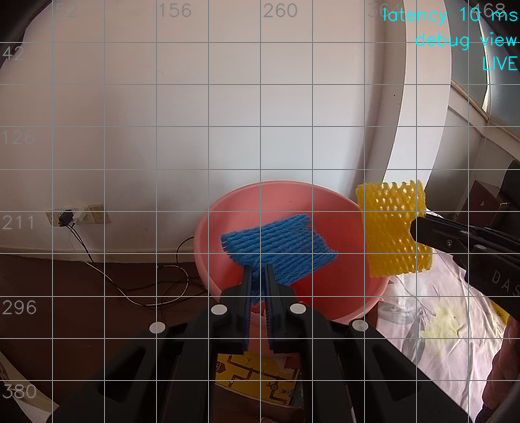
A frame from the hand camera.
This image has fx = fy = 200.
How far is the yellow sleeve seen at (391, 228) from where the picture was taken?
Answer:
approx. 5.1 inches
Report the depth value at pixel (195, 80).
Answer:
approx. 16.6 inches
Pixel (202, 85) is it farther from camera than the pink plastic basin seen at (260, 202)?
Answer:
yes
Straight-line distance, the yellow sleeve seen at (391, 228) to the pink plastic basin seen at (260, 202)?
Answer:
approx. 8.0 inches
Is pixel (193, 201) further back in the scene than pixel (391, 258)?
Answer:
yes
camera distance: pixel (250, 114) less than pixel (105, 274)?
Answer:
yes
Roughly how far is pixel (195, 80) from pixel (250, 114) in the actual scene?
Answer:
approx. 7.3 inches
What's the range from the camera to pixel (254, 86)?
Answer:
approx. 18.0 inches
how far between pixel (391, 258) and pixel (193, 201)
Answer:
approx. 24.8 inches
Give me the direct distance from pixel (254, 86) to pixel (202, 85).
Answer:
approx. 5.6 inches
